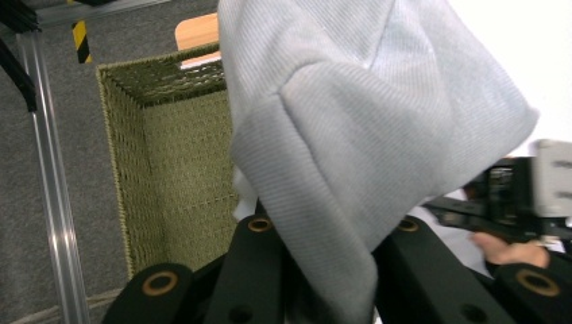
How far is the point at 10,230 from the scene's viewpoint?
1121 mm

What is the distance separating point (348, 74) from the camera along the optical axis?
65mm

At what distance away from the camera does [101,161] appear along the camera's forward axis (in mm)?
1171

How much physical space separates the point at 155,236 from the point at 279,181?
15.84 inches

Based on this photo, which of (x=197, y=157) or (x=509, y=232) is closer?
(x=509, y=232)

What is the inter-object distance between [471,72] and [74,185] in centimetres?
140.3

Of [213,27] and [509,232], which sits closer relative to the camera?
[509,232]

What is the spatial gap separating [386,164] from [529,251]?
28.5cm

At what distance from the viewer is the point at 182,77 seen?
17.11 inches

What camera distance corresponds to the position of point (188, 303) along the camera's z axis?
60 millimetres

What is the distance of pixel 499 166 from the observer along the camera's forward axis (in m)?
0.26

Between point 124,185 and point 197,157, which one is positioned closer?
point 124,185

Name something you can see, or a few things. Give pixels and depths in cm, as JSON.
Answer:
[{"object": "fabric", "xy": [364, 135], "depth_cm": 6.6}]

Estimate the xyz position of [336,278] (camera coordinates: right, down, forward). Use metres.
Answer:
(0.011, 0.026, 0.065)

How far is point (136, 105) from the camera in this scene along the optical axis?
18.05 inches

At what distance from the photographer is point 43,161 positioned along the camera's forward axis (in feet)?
3.79

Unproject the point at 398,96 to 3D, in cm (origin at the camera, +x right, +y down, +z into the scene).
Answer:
(2.5, -1.5, 6.6)
